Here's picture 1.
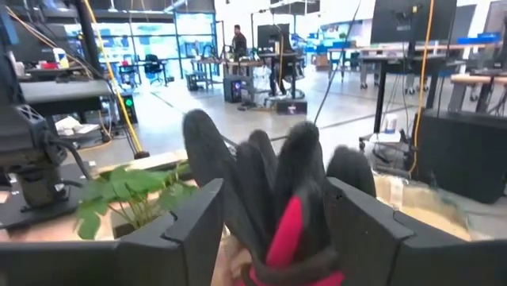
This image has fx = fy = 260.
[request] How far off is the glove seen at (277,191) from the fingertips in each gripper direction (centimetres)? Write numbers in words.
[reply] Right by one centimetre / down by three centimetres / forward by five centimetres
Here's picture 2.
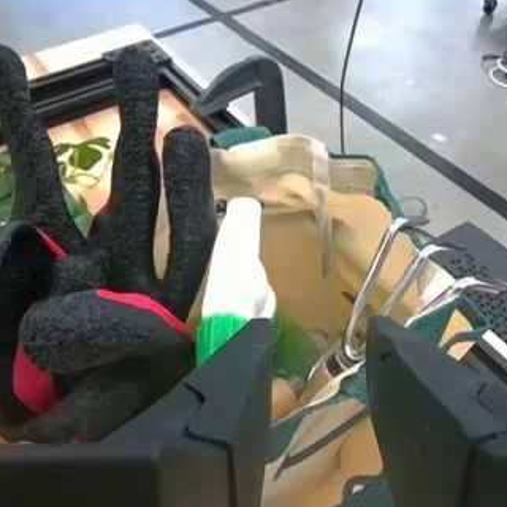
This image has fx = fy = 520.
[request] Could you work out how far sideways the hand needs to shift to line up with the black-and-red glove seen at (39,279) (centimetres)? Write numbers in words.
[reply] Left by seven centimetres
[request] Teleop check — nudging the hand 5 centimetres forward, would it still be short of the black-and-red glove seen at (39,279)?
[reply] No
